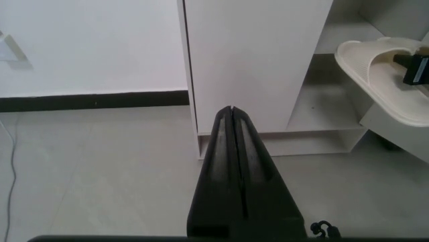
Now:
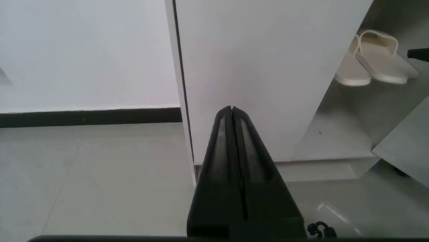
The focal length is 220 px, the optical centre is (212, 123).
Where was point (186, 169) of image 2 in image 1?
[191, 145]
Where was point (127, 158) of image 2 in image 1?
[137, 136]
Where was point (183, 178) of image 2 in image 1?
[188, 152]
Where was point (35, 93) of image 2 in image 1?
[53, 78]
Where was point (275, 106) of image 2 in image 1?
[269, 74]
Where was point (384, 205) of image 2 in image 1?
[371, 174]
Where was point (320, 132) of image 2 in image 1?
[311, 108]
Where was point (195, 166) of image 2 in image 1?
[199, 137]
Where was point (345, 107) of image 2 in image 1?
[335, 86]
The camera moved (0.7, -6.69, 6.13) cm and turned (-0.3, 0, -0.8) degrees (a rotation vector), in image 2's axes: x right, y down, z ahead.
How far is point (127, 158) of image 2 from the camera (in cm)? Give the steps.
In image 1: (137, 136)
Lens distortion: small
Without the rotation = (137, 136) rotated by (0.3, 0, 0.8) degrees = (137, 134)
Parallax in y = 134 - 158 = -24 px
Pixels from centre = 134 - 123 = 11 px
Depth = (focal length * move down - pixels from centre * move ahead) / parallax = (220 * (-6.69) - 11 * 6.13) / (-24) = (-1471.8 - 67.43) / (-24) = -1539.23 / (-24) = 64.1 cm
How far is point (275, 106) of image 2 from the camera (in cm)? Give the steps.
In image 1: (269, 74)
Lens distortion: small
Without the rotation = (269, 74) rotated by (0.3, 0, 0.8) degrees = (270, 74)
Parallax in y = 74 - 106 = -32 px
Pixels from centre = 74 - 123 = -49 px
Depth = (focal length * move down - pixels from centre * move ahead) / parallax = (220 * (-6.69) - (-49) * 6.13) / (-32) = (-1471.8 - (-300.37)) / (-32) = -1171.43 / (-32) = 36.6 cm
